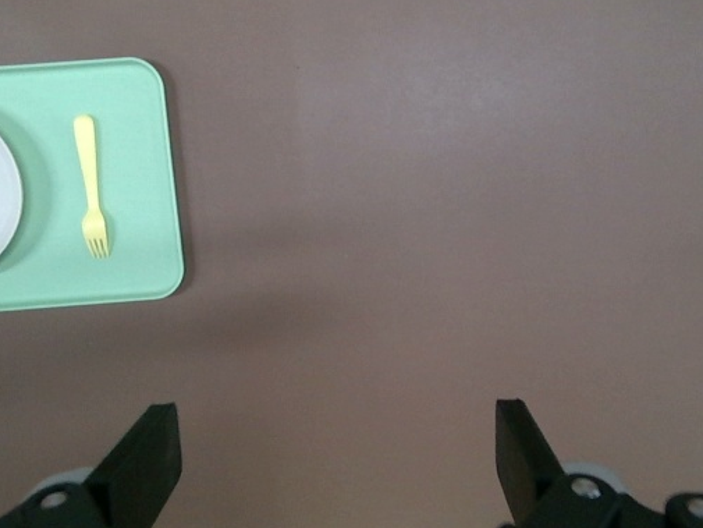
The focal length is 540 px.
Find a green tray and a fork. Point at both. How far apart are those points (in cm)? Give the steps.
Green tray: pixel (31, 102), depth ≈ 58.0 cm
Fork: pixel (84, 126), depth ≈ 58.0 cm
Gap across the image ≈ 6.4 cm
Depth gap = 58.0 - 58.0 = 0.0 cm
Straight-line distance = √(gap across the image² + depth gap²) = √(6.4² + 0.0²) = 6.4 cm
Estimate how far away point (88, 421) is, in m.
0.627
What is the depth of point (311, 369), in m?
0.629
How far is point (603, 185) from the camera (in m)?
0.614
